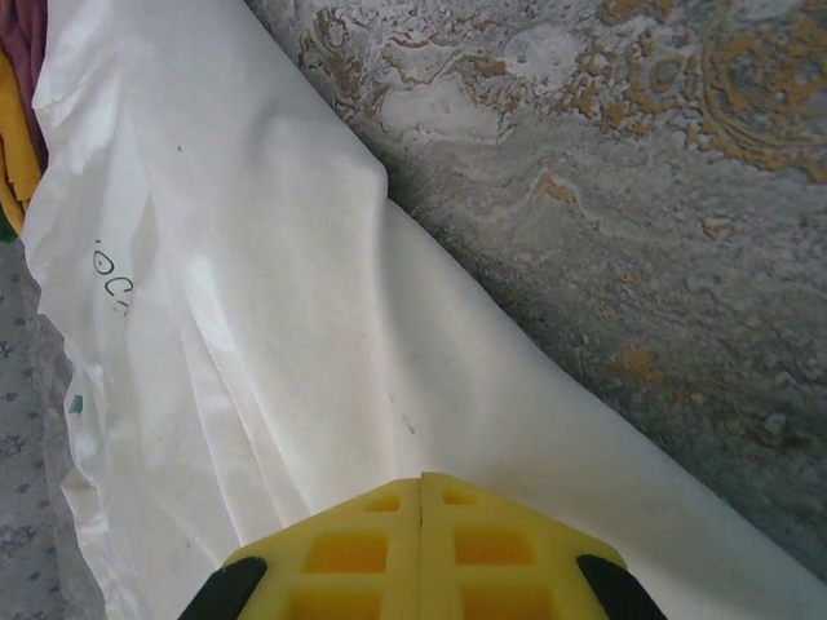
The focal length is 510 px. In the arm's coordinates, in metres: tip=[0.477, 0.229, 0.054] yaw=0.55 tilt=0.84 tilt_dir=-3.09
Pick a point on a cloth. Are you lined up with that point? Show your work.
Cloth: pixel (18, 162)
Going straight down, the gripper lands at: (521, 452)
Offset right in the picture ≈ -0.385 m
Offset up in the picture ≈ 0.124 m
Picture right, in the arm's axes = (cos(yaw), sin(yaw)) = (cos(0.55), sin(0.55)) = (0.853, 0.523)
Picture up, in the arm's axes = (-sin(yaw), cos(yaw)) = (-0.523, 0.853)
Move = offset right × picture right + offset up × picture up = -0.385 × (0.853, 0.523) + 0.124 × (-0.523, 0.853) = (-0.393, -0.096) m
Target = tip + move = (0.477, 0.229) + (-0.393, -0.096) = (0.084, 0.133) m
Length of the move = √((-0.393)² + (-0.096)²) = 0.405 m
Lined up (within 0.02 m)? 0.405 ≥ 0.02, so no
